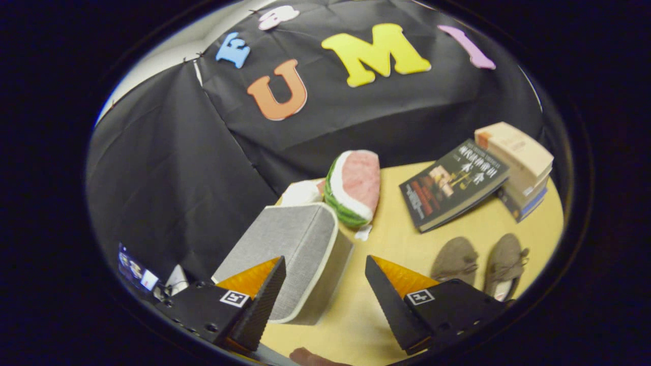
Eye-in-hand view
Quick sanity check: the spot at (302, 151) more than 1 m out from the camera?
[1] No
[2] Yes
1
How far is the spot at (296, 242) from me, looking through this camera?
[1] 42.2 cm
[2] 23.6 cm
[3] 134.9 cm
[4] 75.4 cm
2
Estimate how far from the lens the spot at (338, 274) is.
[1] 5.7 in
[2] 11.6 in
2
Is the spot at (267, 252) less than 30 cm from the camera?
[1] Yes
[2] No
1
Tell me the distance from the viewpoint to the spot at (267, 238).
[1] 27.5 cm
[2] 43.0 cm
1
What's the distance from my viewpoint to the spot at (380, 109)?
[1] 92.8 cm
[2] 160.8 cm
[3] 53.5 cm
3
